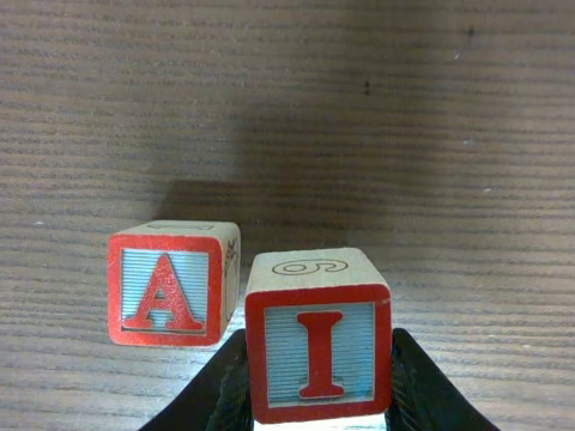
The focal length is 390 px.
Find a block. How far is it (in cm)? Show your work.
Position in the image: (316, 307)
Opposite edges: (246, 339), (390, 330)
Span in the image = sqrt((390 - 246)^2 + (339 - 330)^2) = 144 px
Physical span: about 2.9 cm
Distance from the camera = focal length * physical span / span in the image = 390 * 2.9 / 144 = 7.9 cm
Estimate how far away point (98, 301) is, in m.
0.131
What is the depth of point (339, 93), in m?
0.126
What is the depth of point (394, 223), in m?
0.131
